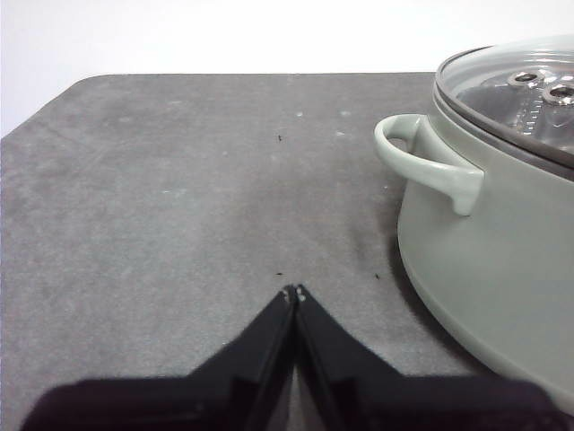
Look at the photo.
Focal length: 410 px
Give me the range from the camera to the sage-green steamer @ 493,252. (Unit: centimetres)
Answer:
Around 19.3 centimetres.
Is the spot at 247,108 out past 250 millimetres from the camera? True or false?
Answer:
True
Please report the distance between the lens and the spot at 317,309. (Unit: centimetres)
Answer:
Maybe 11.2 centimetres.
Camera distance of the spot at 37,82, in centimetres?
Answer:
About 72.5 centimetres.
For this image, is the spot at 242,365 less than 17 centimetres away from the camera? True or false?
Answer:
True
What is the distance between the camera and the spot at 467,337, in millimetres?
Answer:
Roughly 222 millimetres from the viewpoint.
